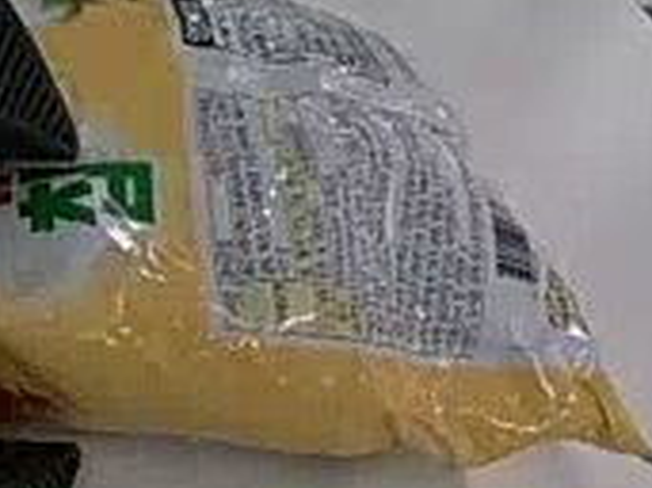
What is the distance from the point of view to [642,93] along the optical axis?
53.8 centimetres

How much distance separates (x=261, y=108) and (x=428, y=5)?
31.7cm

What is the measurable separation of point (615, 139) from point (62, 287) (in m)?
0.369

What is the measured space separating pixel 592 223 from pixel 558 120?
9.2cm

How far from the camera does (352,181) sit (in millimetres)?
212

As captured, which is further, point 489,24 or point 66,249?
point 489,24

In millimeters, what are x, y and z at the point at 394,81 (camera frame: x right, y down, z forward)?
(21, -48, 251)

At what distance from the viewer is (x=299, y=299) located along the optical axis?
19.0 centimetres

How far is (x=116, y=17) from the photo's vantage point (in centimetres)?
21.7

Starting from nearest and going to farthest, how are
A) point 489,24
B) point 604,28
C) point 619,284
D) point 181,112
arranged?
point 181,112, point 619,284, point 489,24, point 604,28

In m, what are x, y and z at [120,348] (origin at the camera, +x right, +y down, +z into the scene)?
(-0.043, 0.022, 0.175)

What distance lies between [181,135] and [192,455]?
8.0 cm

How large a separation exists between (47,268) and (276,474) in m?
0.081

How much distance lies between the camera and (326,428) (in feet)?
0.635

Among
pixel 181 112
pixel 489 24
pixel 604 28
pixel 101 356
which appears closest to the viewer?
pixel 101 356

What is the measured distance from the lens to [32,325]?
0.171 m

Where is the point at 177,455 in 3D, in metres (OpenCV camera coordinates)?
(-0.037, 0.053, 0.206)

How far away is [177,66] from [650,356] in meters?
0.217

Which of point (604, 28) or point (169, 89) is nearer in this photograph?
point (169, 89)

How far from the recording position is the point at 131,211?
0.185 meters

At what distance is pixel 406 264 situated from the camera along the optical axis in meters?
0.208

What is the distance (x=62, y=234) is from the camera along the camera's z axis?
17.9cm

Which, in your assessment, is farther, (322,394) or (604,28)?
(604,28)
